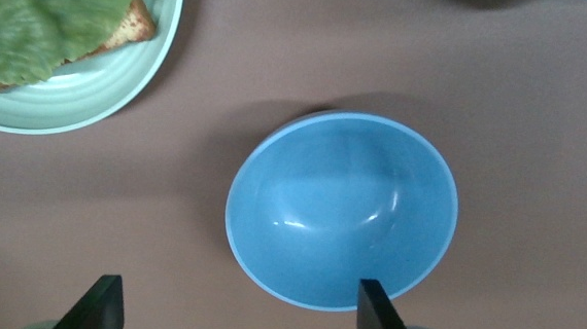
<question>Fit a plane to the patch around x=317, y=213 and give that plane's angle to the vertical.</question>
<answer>~81 deg</answer>
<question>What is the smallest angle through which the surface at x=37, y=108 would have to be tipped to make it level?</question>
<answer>~37 deg</answer>
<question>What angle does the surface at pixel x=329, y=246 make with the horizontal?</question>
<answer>~37 deg</answer>
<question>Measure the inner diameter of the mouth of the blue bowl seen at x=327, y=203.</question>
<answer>~5.1in</answer>
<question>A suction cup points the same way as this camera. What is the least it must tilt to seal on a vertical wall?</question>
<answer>~65 deg</answer>
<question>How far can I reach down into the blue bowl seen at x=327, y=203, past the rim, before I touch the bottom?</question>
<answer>~2.0in</answer>
